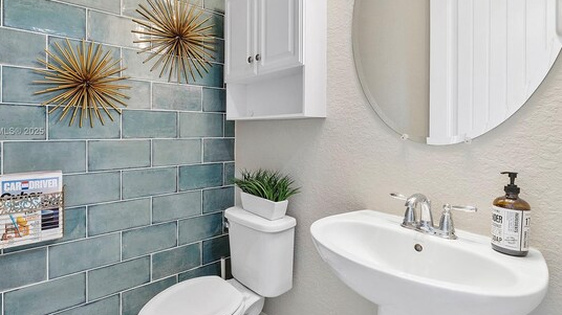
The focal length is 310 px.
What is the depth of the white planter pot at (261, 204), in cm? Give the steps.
Opposite edges: (240, 202), (286, 210)
True span ≈ 22.5 cm
Span in pixels = √((286 - 240)² + (210 - 202)²) = 47 px
Distance = focal length × true span / span in pixels = 310 × 22.5 / 47 = 148.4 cm
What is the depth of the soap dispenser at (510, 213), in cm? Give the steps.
Opposite edges: (513, 171), (509, 255)
True span ≈ 21.8 cm
Span in pixels = √((513 - 509)² + (255 - 171)²) = 84 px
Distance = focal length × true span / span in pixels = 310 × 21.8 / 84 = 80.5 cm
